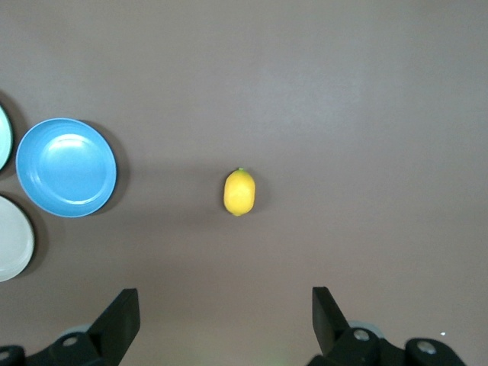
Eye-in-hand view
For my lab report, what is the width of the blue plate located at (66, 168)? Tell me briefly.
I'd say 0.199m.
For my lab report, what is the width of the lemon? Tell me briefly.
I'd say 0.058m.
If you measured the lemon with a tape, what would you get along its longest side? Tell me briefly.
I make the lemon about 0.090m.
